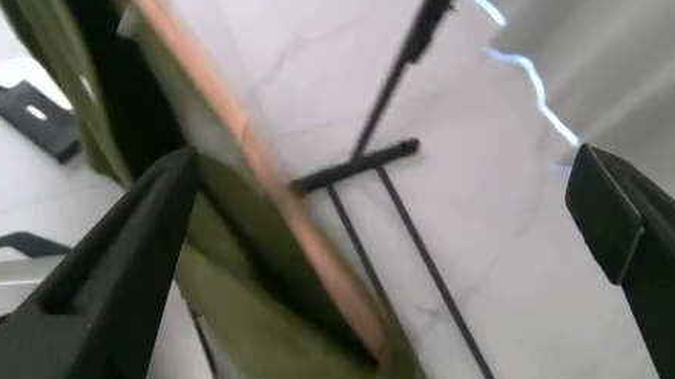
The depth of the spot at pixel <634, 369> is 46.9 in.
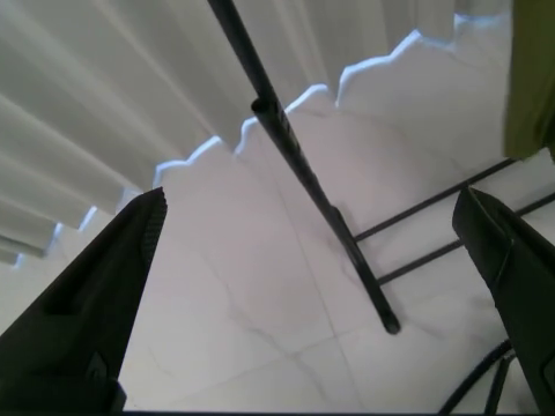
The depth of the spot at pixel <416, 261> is 40.1 in.
